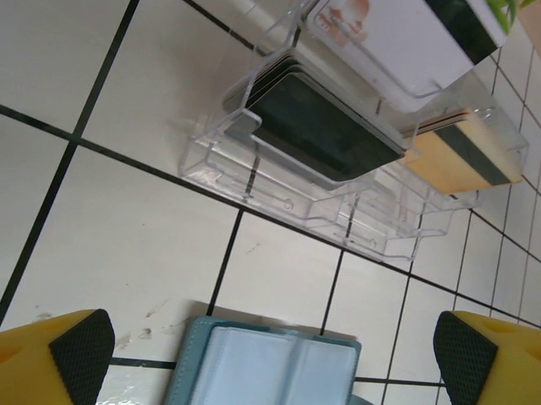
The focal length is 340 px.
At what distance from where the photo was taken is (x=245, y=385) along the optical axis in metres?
0.200

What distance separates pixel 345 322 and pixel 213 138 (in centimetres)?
18.3

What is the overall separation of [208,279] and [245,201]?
0.176 feet

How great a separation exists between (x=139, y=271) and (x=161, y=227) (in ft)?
0.085

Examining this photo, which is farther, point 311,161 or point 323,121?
point 311,161

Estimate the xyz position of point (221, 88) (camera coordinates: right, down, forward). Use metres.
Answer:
(-0.029, -0.071, 0.204)

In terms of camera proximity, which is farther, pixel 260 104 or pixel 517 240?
pixel 517 240

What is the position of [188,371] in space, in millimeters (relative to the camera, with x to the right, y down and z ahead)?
(-45, 93, 184)

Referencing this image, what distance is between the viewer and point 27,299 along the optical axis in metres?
0.150

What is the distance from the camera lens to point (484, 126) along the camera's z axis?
7.37 inches

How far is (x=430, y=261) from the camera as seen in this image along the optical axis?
0.343 meters

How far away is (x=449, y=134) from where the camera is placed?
190 mm

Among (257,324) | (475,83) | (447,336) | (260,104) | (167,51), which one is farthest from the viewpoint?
(475,83)

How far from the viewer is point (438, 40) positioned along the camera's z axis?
16.1 centimetres

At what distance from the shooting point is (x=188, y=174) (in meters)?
0.192

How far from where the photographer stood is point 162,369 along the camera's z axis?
0.608 feet

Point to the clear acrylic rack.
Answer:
(279,190)
